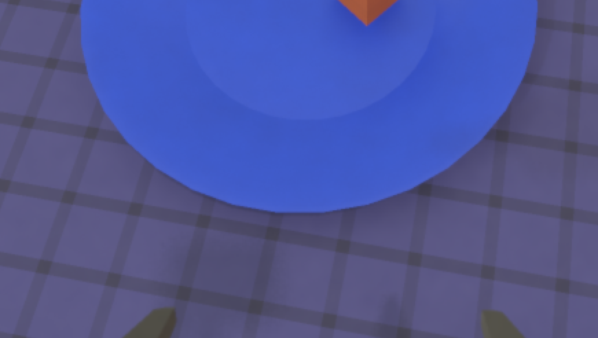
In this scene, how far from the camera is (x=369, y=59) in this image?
0.288 meters

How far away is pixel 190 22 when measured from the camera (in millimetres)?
303

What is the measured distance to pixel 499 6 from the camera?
0.916 ft

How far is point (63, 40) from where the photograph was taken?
0.312 m

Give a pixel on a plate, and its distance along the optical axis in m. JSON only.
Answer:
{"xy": [270, 36], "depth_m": 0.297}
